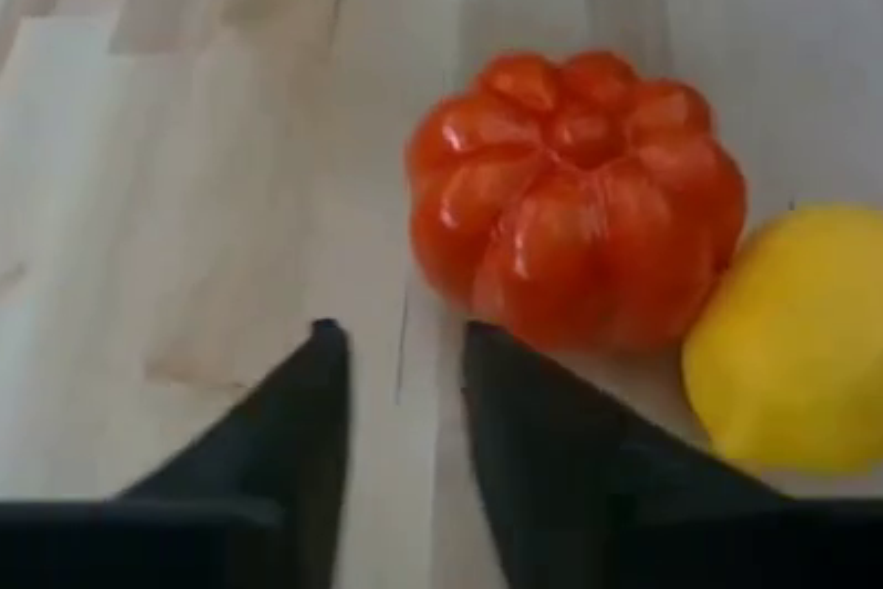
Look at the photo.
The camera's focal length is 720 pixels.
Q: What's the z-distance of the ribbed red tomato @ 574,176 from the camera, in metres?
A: About 0.159 m.
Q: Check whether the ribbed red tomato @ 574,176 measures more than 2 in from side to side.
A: Yep.
